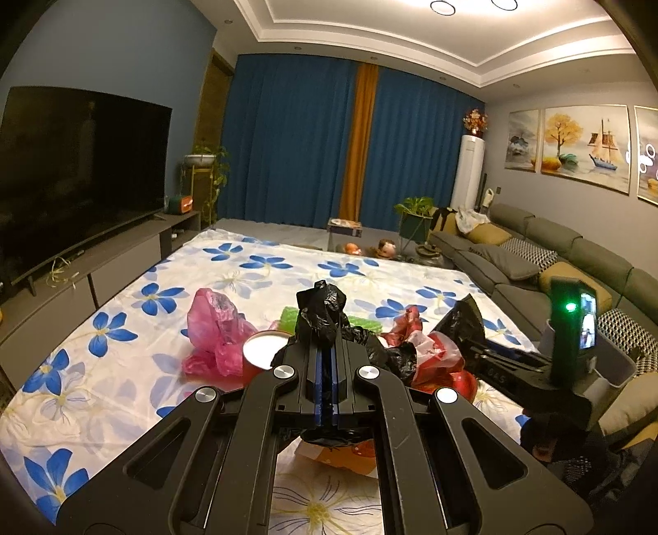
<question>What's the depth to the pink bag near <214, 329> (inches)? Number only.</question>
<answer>8.8</answer>
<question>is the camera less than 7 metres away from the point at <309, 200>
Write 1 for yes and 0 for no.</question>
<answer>1</answer>
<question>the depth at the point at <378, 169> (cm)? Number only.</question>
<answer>314.0</answer>
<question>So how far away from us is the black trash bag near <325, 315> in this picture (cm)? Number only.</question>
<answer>10.4</answer>
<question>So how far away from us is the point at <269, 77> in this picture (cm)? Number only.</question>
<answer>263.5</answer>
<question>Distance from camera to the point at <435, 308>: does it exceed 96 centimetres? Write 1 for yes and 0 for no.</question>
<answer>0</answer>
